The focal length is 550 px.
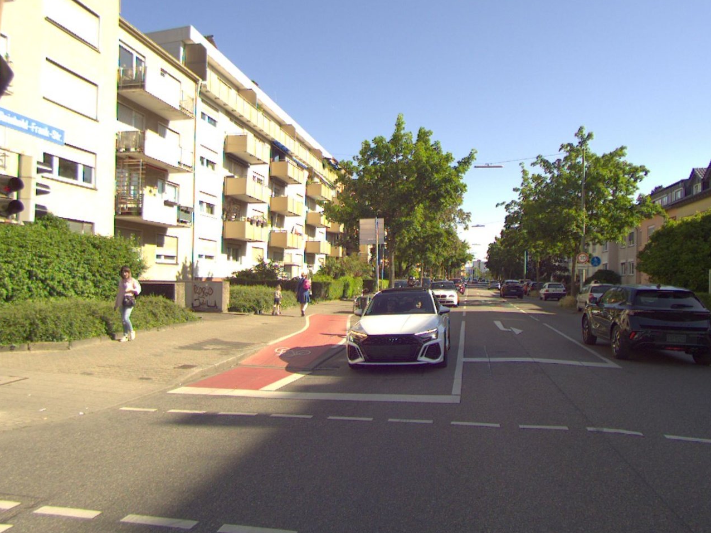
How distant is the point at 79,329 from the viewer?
1182cm

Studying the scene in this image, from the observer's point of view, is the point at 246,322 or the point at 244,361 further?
the point at 246,322

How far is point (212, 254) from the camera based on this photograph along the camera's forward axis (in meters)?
34.5

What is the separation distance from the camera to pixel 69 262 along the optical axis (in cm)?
1479

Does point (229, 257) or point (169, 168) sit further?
point (229, 257)

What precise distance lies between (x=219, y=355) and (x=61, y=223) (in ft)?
32.6

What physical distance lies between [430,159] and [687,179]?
102 ft

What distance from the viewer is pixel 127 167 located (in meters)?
24.1

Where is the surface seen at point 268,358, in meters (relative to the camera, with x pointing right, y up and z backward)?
(-1.79, -1.80, -11.13)

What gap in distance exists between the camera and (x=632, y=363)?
10.5 meters

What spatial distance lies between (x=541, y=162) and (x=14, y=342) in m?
33.0

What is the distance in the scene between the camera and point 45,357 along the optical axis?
31.5ft

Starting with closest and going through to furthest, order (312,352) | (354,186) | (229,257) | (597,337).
1. (312,352)
2. (597,337)
3. (354,186)
4. (229,257)

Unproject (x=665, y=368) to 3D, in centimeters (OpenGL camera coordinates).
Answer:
(553, -176, -1011)

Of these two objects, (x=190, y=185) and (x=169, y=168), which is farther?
(x=190, y=185)

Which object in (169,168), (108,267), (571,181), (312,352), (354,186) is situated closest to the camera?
(312,352)

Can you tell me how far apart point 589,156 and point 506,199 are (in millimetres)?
5947

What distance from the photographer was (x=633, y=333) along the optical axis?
10773 mm

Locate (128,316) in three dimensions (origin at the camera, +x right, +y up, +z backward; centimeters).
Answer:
(-533, -112, -1262)

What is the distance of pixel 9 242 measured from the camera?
41.2 feet

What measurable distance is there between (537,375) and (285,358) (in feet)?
16.1

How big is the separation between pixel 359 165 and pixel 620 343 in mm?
19859

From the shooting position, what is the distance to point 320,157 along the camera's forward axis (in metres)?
57.6
